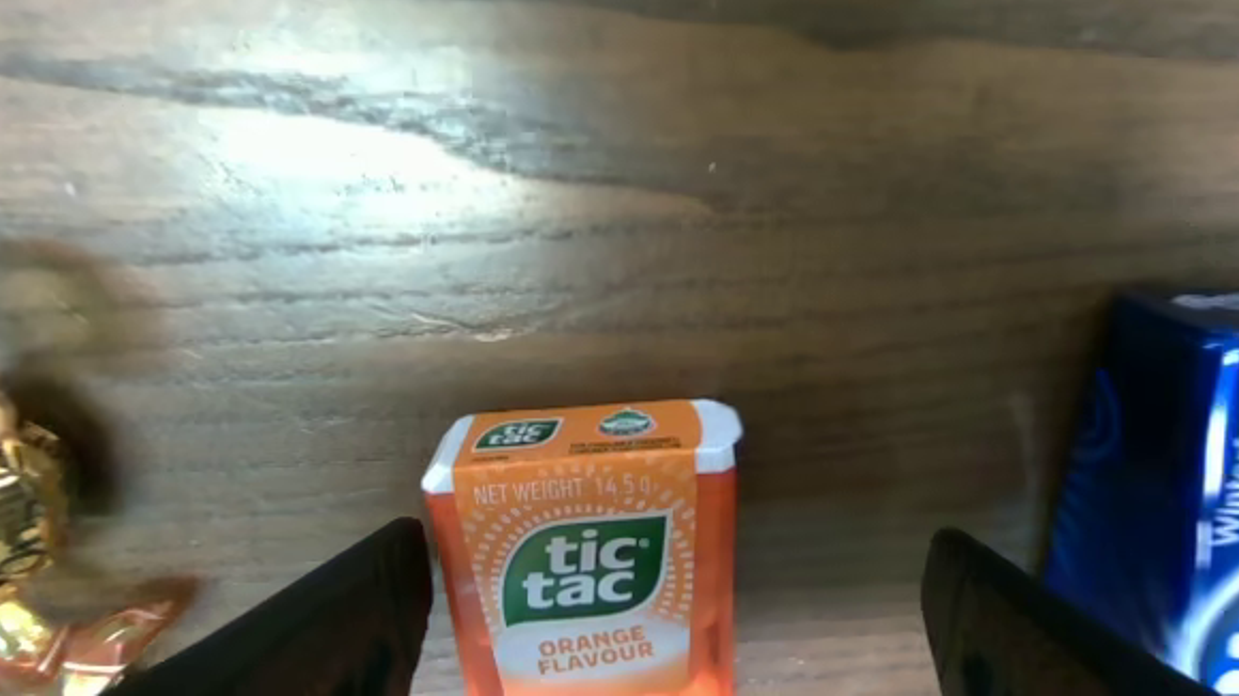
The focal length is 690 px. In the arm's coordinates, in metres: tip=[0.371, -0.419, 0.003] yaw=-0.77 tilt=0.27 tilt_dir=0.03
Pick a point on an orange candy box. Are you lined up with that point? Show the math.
Orange candy box: at (582, 549)
Spot straight below the gripper: (663, 569)
Gap right in the picture ~ -0.011 m
Gap up in the picture ~ 0.010 m
Picture right, in the arm's axes = (cos(yaw), sin(yaw)) = (cos(-0.77), sin(-0.77)) = (0.718, -0.696)
Picture up, in the arm's axes = (-sin(yaw), cos(yaw)) = (0.696, 0.718)
Move = gap right * picture right + gap up * picture up = -0.011 * (0.718, -0.696) + 0.010 * (0.696, 0.718) = (-0.001, 0.015) m
Goal = tip + move = (0.371, -0.419) + (-0.001, 0.015) = (0.370, -0.404) m
Distance to move = sqrt((-0.001)**2 + 0.015**2) = 0.015 m
Lined up (within 0.02 m)? 0.015 < 0.02, so yes
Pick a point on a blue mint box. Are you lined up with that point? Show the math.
Blue mint box: at (1212, 485)
Spot straight below the gripper: (663, 569)
Gap right in the picture ~ 0.062 m
Gap up in the picture ~ 0.020 m
Picture right, in the arm's axes = (cos(yaw), sin(yaw)) = (cos(-0.77), sin(-0.77)) = (0.718, -0.696)
Picture up, in the arm's axes = (-sin(yaw), cos(yaw)) = (0.696, 0.718)
Move = gap right * picture right + gap up * picture up = 0.062 * (0.718, -0.696) + 0.020 * (0.696, 0.718) = (0.058, -0.029) m
Goal = tip + move = (0.371, -0.419) + (0.058, -0.029) = (0.429, -0.448) m
Distance to move = sqrt(0.058**2 + (-0.029)**2) = 0.065 m
Lined up (within 0.02 m)? 0.065 >= 0.02, so no
